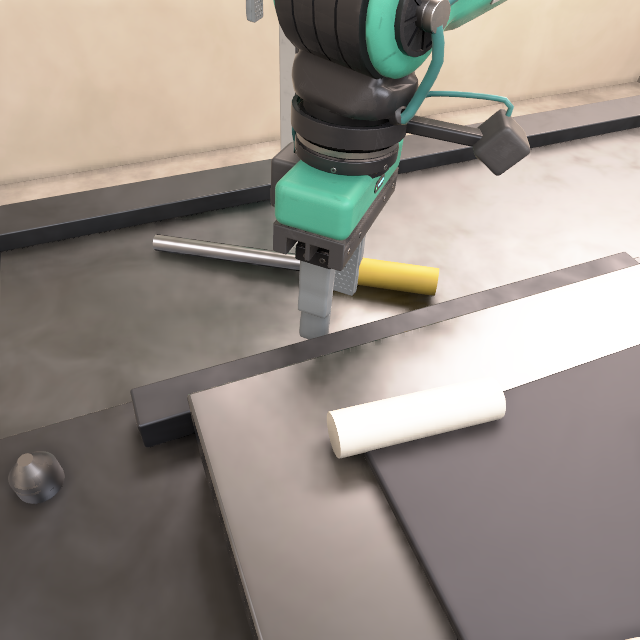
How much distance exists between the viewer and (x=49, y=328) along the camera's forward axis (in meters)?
0.460

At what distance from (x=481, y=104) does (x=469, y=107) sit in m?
0.064

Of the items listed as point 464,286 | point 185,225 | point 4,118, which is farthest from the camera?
point 4,118

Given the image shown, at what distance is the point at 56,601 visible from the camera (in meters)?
0.276

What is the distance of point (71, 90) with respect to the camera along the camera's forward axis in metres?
1.816

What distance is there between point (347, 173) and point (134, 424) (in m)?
0.204

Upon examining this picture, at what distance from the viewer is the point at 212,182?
58.4 centimetres

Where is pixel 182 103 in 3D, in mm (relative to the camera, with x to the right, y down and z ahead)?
(-499, -786, 1986)

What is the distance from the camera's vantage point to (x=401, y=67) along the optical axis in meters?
0.278

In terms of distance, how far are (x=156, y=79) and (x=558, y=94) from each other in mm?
1900

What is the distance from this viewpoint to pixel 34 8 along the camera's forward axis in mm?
1624

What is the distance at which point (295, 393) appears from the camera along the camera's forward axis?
28.4 centimetres

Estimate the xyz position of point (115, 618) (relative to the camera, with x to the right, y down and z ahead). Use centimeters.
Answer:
(-10.2, 14.8, 27.2)

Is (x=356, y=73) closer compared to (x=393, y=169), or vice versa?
(x=356, y=73)

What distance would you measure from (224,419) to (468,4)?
0.252m

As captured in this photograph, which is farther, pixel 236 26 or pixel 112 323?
pixel 236 26

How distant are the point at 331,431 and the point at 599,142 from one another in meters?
0.655

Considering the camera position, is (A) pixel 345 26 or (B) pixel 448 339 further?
(B) pixel 448 339

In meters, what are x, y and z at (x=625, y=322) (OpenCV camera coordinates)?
(0.184, 0.002, 0.330)

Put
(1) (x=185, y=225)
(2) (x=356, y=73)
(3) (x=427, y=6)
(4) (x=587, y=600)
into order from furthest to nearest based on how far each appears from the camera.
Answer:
(1) (x=185, y=225) → (2) (x=356, y=73) → (3) (x=427, y=6) → (4) (x=587, y=600)

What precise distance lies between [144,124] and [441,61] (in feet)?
6.364

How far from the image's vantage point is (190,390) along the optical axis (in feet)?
1.107

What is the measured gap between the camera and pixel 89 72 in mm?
1799
